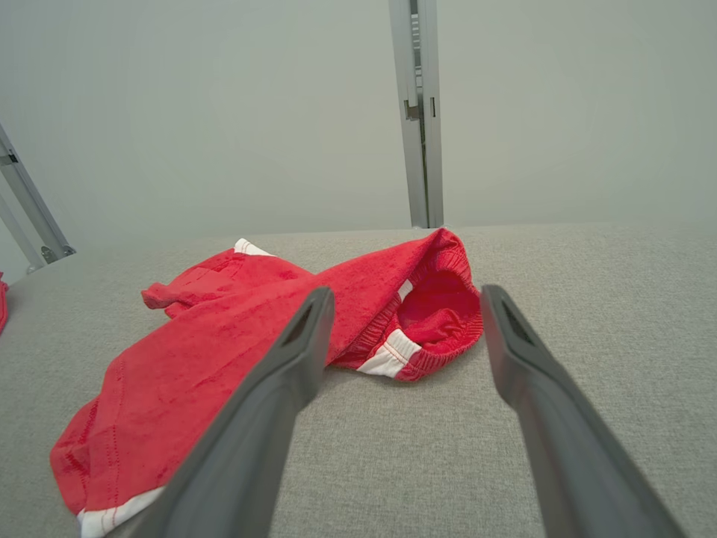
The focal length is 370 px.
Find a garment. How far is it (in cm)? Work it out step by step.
Pixel: (166, 382)
Opposite edges: (56, 444), (461, 244)
Span in the image = sqrt((461 - 56)^2 + (444 - 244)^2) = 452 px
Physical span: about 33.0 cm
Depth = focal length * physical span / span in the image = 370 * 33.0 / 452 = 27.0 cm
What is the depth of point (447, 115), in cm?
70.7
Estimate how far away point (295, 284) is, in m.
0.291
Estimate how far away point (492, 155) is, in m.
0.731
